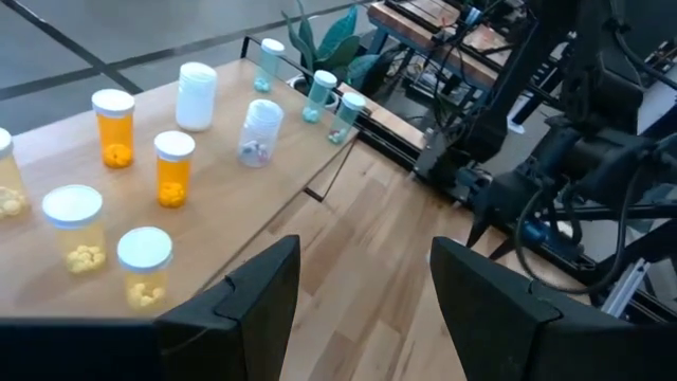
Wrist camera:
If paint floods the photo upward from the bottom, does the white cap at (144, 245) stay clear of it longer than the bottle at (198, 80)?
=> no
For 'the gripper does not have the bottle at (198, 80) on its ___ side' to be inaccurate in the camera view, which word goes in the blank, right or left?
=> left
